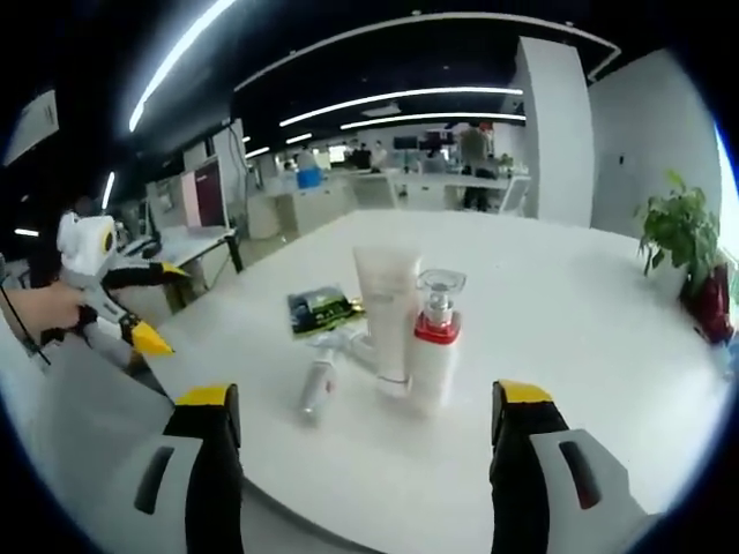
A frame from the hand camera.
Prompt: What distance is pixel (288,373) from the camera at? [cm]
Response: Roughly 32.9 cm

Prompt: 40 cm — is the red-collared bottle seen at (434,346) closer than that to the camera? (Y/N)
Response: Y

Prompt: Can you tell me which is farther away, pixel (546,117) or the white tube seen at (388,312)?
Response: Pixel (546,117)

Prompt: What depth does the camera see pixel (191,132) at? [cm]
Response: Roughly 47.0 cm

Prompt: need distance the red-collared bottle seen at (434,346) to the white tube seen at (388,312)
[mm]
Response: Roughly 53 mm

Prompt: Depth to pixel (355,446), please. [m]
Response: Roughly 0.220 m

